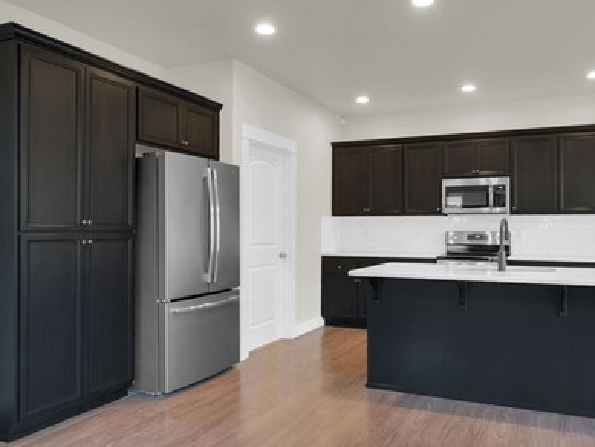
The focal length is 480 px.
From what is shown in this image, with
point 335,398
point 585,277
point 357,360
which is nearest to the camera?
point 585,277

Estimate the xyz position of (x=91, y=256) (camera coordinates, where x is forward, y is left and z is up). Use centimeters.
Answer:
(351, 143, -23)

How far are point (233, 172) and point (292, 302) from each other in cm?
201

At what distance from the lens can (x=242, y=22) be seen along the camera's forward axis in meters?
3.84

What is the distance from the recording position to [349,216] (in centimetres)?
667

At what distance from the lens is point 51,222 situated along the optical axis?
3.25 meters

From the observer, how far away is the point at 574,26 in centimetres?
363

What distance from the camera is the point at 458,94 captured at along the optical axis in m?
5.69

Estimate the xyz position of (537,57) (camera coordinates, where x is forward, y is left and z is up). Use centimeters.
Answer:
(434, -229, 158)

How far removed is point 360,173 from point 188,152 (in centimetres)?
286

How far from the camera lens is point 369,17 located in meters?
3.65

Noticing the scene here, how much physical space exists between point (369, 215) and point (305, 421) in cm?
368

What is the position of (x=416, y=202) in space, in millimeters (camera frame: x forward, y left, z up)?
(6167, -1590, 273)

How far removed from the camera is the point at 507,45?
160 inches

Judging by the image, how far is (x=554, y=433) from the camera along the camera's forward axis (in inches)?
113

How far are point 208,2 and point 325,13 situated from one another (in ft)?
2.78

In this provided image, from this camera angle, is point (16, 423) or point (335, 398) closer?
point (16, 423)

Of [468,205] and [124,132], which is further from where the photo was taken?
[468,205]

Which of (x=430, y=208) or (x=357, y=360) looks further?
(x=430, y=208)

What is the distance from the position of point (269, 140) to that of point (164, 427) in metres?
3.07

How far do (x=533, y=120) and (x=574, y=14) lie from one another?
2.56 metres

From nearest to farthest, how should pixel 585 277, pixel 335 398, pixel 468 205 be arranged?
pixel 585 277 < pixel 335 398 < pixel 468 205

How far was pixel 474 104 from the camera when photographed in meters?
6.15
